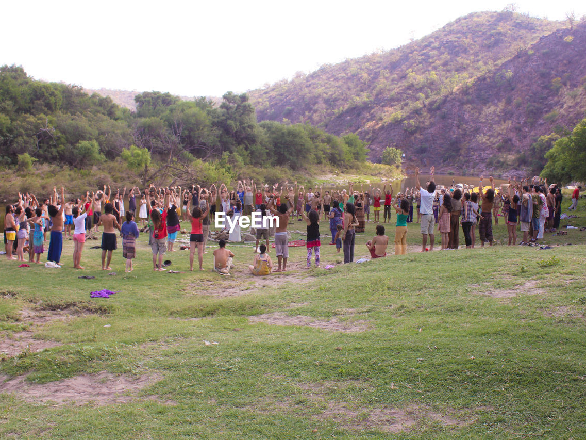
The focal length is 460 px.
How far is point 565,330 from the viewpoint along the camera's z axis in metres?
5.69

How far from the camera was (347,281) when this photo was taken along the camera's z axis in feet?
30.8

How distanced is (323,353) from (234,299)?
11.6ft

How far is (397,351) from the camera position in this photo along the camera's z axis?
5.66 meters

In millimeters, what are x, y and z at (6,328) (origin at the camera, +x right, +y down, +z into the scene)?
(-4669, 1763, 7585)

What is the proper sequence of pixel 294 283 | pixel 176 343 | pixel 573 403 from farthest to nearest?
1. pixel 294 283
2. pixel 176 343
3. pixel 573 403

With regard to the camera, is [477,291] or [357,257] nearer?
[477,291]

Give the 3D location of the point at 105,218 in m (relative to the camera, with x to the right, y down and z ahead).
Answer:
(-4.45, -0.04, 11.04)

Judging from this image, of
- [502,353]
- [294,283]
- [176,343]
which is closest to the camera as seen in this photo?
[502,353]

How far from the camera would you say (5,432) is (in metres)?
4.57

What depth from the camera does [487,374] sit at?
489cm

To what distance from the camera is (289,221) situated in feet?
78.3

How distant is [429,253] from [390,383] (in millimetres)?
6193

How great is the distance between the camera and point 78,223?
1139 centimetres

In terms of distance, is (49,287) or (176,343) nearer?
(176,343)

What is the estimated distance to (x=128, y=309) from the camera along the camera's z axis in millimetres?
8705

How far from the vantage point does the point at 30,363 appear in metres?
6.20

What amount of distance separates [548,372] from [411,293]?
11.1ft

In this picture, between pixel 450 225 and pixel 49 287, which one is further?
pixel 450 225

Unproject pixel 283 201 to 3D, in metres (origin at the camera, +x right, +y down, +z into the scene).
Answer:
(-0.58, -1.07, 27.29)

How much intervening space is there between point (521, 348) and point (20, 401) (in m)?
5.81

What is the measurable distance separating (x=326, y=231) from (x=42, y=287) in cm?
1226

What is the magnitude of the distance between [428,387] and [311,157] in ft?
224
